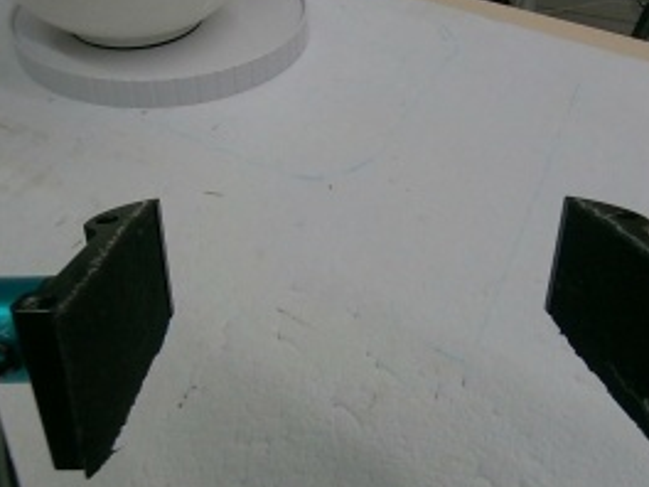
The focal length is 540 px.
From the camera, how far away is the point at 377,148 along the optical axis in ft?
0.814

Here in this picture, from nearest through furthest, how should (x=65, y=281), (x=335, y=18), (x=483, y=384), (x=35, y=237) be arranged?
(x=65, y=281), (x=483, y=384), (x=35, y=237), (x=335, y=18)

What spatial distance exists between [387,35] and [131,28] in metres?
0.148

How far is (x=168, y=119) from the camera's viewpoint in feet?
0.845

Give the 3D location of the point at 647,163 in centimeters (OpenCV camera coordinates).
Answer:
(14.9, -3.7, 24.9)

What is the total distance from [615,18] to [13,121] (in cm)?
205.6

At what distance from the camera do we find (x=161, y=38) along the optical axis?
27.3cm

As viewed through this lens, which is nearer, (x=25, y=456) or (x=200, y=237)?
(x=25, y=456)

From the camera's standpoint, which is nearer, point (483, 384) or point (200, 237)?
point (483, 384)

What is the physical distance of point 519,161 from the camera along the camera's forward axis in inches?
9.68

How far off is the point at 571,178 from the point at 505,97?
6.6 cm

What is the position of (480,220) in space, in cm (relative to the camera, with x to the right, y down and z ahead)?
(6.3, -0.9, 21.9)

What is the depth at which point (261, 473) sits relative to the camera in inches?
5.73

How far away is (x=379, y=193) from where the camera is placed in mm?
227

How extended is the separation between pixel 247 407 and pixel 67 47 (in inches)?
8.63

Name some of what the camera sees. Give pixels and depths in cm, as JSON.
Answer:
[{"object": "table", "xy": [387, 458], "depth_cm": 15.0}]

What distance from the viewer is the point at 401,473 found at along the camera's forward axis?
147 mm

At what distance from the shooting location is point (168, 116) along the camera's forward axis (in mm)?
259
